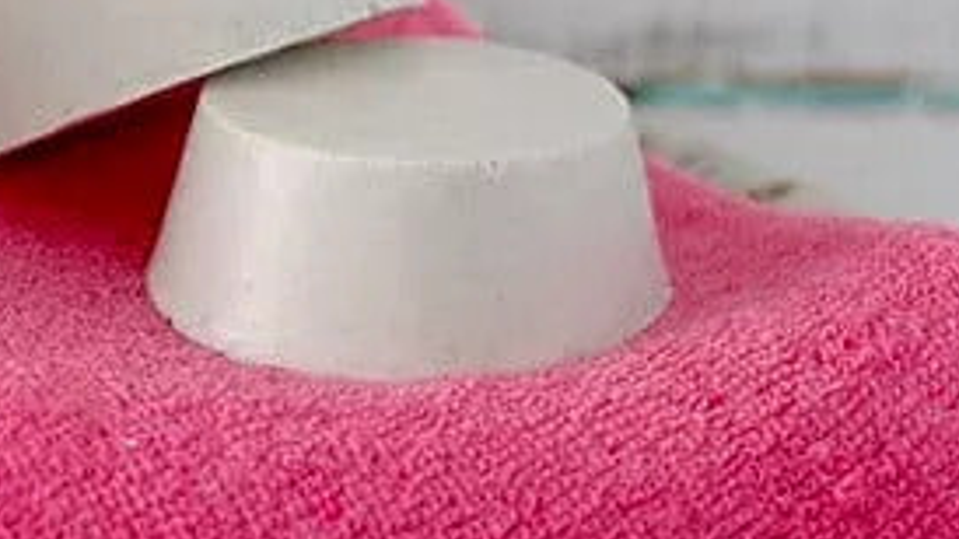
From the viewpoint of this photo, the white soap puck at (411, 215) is 0.795 m away.
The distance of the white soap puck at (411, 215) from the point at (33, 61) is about 0.078 m.
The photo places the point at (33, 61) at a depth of 0.849 m.
